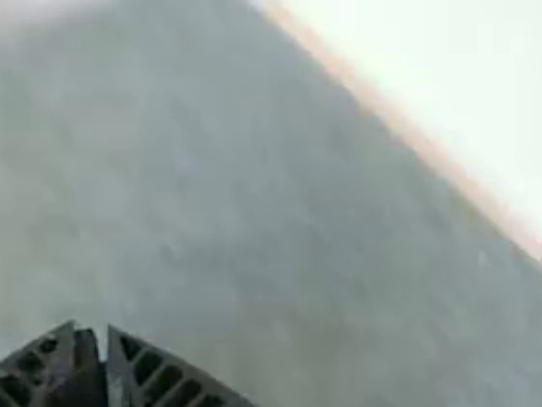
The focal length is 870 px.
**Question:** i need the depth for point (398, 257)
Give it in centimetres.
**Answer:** 38.9 centimetres

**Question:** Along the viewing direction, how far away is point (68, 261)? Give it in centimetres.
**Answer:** 37.0 centimetres

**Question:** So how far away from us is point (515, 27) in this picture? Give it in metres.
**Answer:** 0.375 metres

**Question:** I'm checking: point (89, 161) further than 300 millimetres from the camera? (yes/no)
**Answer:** Yes

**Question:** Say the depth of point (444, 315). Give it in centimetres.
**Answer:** 37.5 centimetres

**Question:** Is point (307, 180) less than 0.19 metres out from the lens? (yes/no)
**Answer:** No

